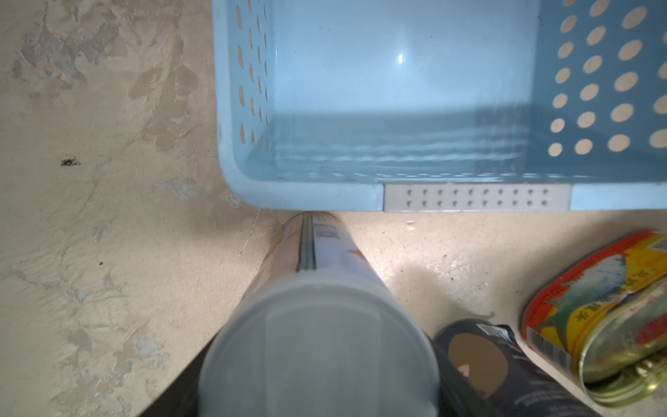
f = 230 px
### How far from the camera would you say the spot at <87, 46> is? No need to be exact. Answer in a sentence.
From the lens, the spot at <87, 46> is about 16 centimeters away.

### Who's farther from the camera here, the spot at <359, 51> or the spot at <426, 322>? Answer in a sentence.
Looking at the spot at <359, 51> and the spot at <426, 322>, the one further back is the spot at <426, 322>.

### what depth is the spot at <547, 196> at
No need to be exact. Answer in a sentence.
The z-distance from the camera to the spot at <547, 196> is 10 centimeters.

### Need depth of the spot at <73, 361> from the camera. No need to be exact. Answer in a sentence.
The z-distance from the camera to the spot at <73, 361> is 18 centimeters.

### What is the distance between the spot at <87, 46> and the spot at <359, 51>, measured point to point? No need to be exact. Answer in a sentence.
Measured point to point, the spot at <87, 46> and the spot at <359, 51> are 18 centimeters apart.

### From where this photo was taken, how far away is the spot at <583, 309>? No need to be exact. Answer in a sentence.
From the viewpoint of this photo, the spot at <583, 309> is 16 centimeters away.

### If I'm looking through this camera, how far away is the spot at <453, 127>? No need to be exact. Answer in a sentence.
The camera is separated from the spot at <453, 127> by 17 centimeters.

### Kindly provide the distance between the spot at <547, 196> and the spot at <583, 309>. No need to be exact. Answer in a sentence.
The vector from the spot at <547, 196> to the spot at <583, 309> has a length of 13 centimeters.

